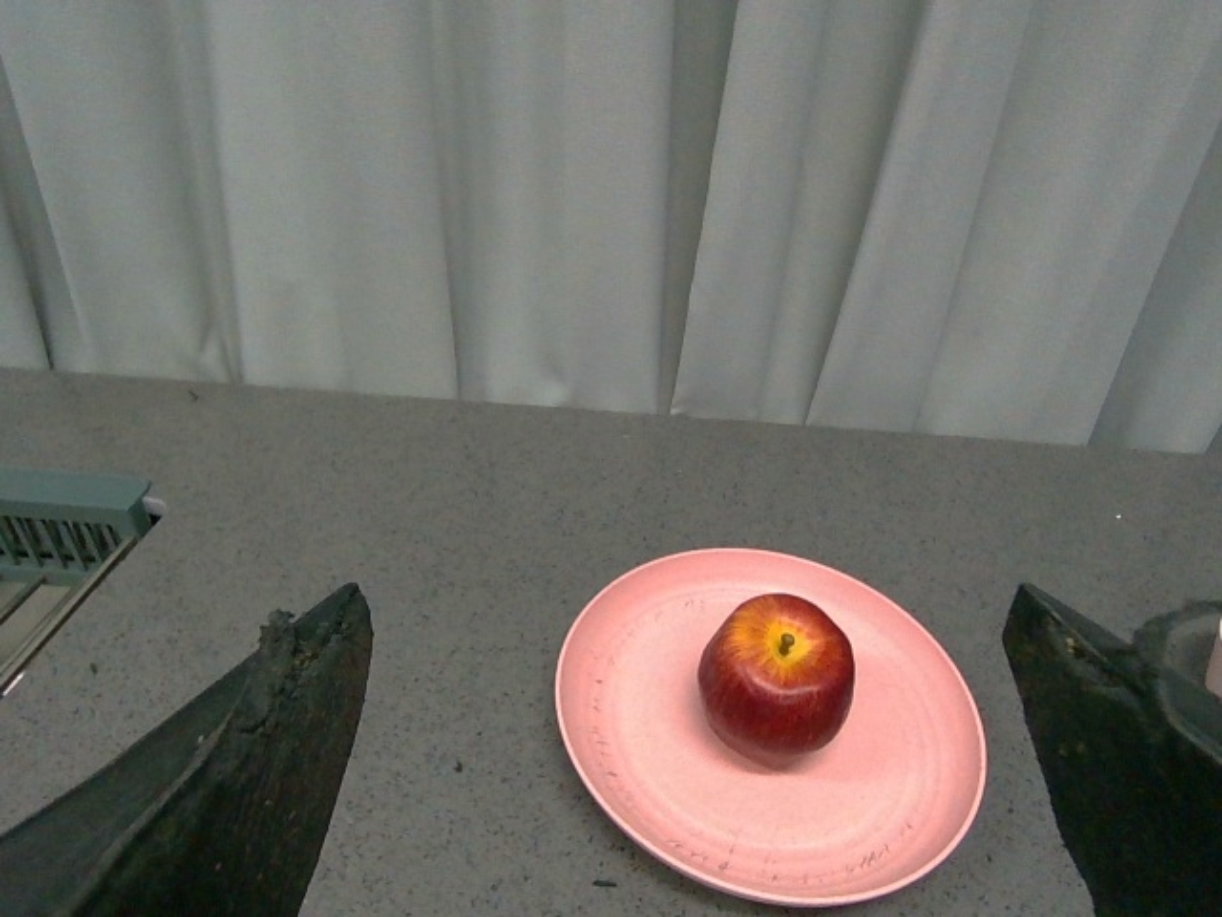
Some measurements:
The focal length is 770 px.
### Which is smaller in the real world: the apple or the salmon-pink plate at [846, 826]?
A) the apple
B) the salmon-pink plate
A

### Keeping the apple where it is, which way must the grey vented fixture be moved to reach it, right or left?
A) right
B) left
A

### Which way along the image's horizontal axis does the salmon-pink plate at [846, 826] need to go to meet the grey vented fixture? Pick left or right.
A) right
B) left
B

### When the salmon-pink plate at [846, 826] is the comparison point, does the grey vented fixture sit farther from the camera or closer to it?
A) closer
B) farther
B

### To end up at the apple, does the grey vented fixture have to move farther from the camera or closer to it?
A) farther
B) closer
B

